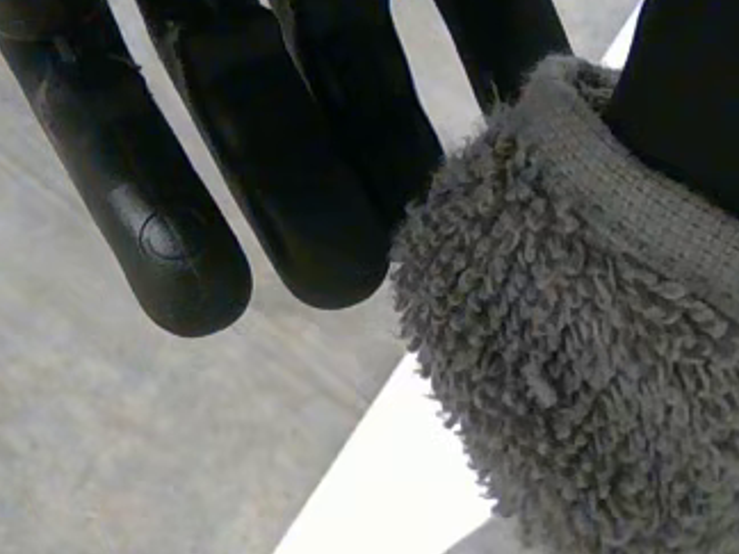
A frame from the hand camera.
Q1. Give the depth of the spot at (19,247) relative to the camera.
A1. Roughly 63.0cm.

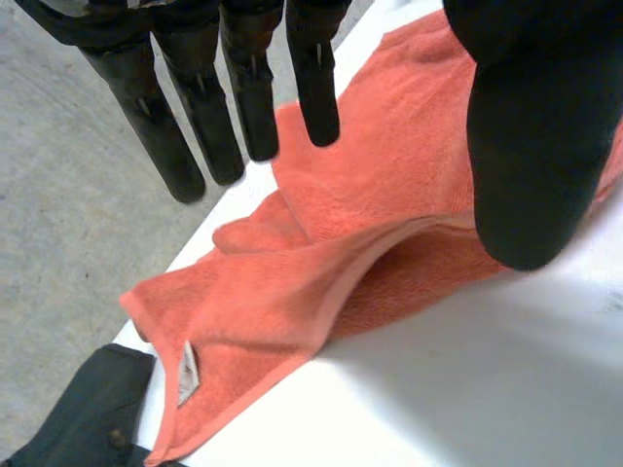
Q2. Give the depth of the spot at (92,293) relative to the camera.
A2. Roughly 64.2cm.

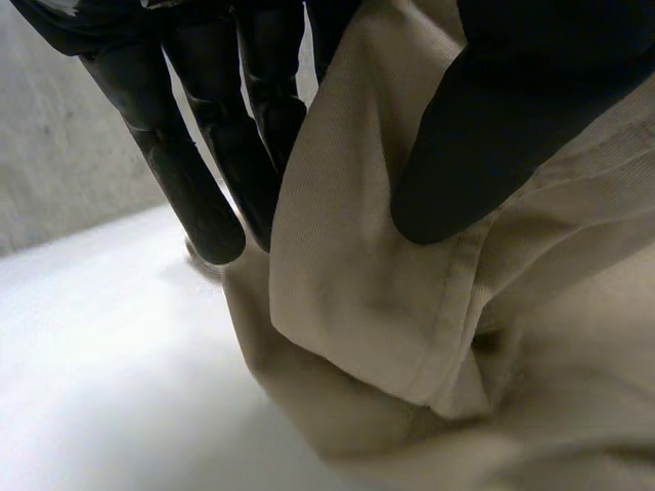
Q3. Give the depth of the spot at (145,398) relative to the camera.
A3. Roughly 22.3cm.

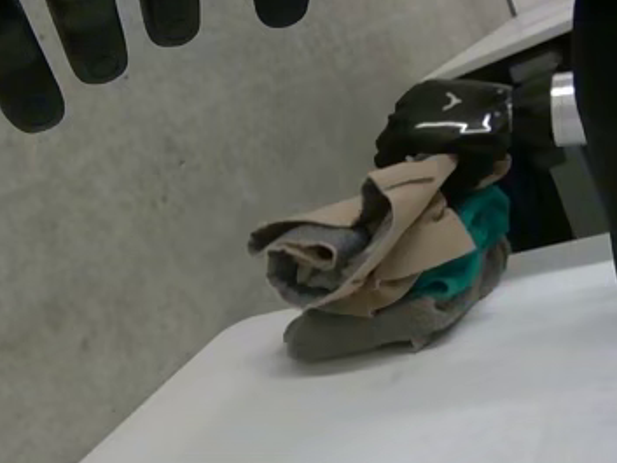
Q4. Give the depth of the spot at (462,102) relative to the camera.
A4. Roughly 64.2cm.

